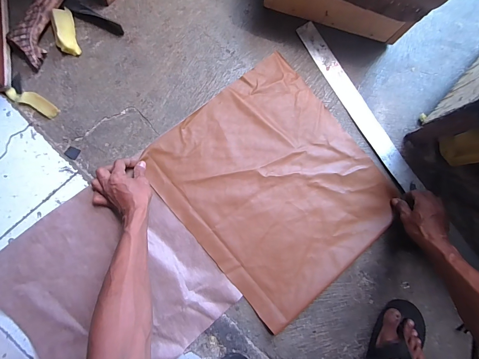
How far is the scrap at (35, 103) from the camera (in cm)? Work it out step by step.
Edge pixels: (7, 89), (58, 114)
True size ≈ 12.0 cm
Size in pixels = √((58 − 7)² + (114 − 89)²) = 57 px
Focal length ≈ 260 px
Distance = focal length × true size / size in pixels = 260 × 12.0 / 57 = 54.7 cm
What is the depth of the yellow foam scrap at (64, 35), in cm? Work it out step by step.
Edge pixels: (59, 9), (70, 54)
True size ≈ 10.2 cm
Size in pixels = √((70 − 59)² + (54 − 9)²) = 46 px
Distance = focal length × true size / size in pixels = 260 × 10.2 / 46 = 57.7 cm
